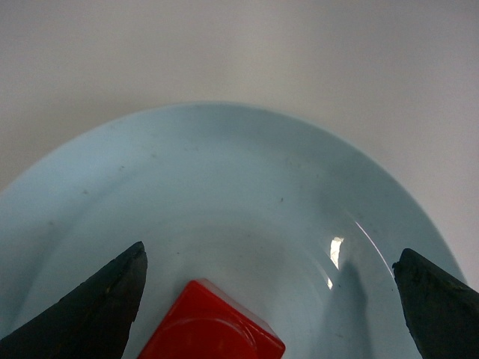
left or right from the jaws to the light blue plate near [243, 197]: left
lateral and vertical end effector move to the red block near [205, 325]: left by 0.021 m; down by 0.012 m
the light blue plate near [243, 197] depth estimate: 0.126 m
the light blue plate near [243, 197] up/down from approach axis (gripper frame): up by 0.003 m
